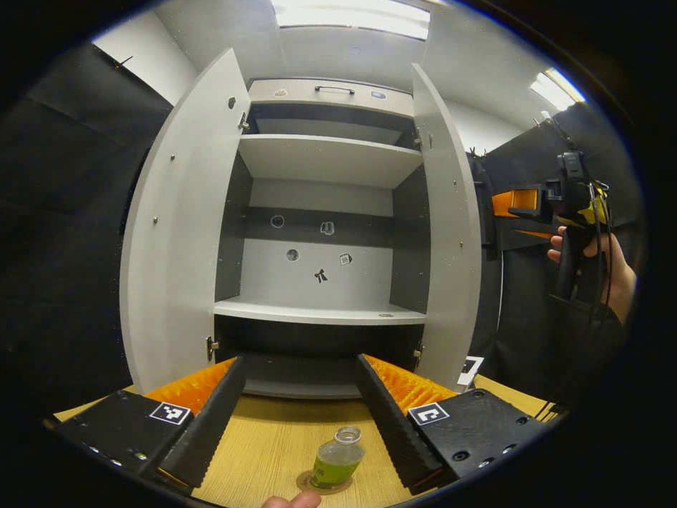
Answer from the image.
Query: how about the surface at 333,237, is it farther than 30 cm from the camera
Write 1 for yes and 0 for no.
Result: 1
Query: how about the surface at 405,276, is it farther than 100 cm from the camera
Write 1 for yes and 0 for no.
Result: 0
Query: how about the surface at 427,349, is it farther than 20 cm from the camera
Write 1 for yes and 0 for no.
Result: 1
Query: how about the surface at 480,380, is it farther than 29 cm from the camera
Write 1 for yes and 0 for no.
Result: 1
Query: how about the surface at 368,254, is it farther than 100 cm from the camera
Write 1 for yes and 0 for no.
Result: 0
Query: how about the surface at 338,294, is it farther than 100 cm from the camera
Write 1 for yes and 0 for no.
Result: 0
